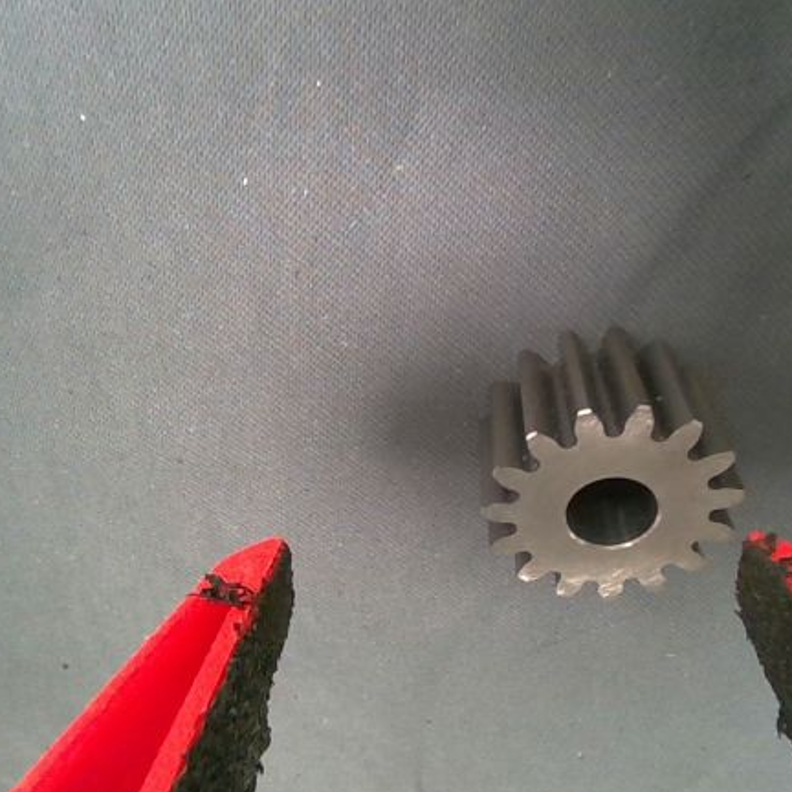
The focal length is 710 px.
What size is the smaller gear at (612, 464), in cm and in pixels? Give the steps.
Physical span ≈ 4.5 cm
Edge pixels: (610, 596), (616, 329)
Apparent span = √((616 - 610)² + (596 - 329)²) = 267 px
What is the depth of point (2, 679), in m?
0.171
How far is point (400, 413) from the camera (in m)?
0.131
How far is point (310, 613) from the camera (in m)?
0.159
